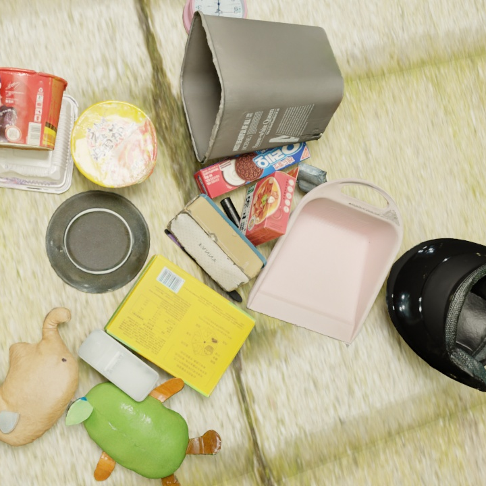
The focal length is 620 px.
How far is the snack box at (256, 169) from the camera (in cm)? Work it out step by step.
Endpoints: (198, 188), (305, 142)
Physical span ≈ 20.8 cm
Span in pixels = √((305 − 198)² + (188 − 142)²) = 116 px
Distance from the camera = focal length × physical span ÷ span in pixels = 620 × 20.8 ÷ 116 = 111.2 cm
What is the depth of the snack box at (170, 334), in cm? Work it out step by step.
Endpoints: (128, 290), (232, 360)
Physical span ≈ 21.3 cm
Span in pixels = √((232 − 128)² + (360 − 290)²) = 125 px
Distance from the camera = focal length × physical span ÷ span in pixels = 620 × 21.3 ÷ 125 = 105.6 cm
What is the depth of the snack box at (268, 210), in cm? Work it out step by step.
Endpoints: (276, 171), (258, 245)
Physical span ≈ 13.1 cm
Span in pixels = √((276 − 258)² + (245 − 171)²) = 76 px
Distance from the camera = focal length × physical span ÷ span in pixels = 620 × 13.1 ÷ 76 = 106.9 cm
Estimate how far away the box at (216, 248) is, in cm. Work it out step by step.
Endpoints: (182, 208), (250, 280)
Physical span ≈ 16.9 cm
Span in pixels = √((250 − 182)² + (280 − 208)²) = 99 px
Distance from the camera = focal length × physical span ÷ span in pixels = 620 × 16.9 ÷ 99 = 105.8 cm
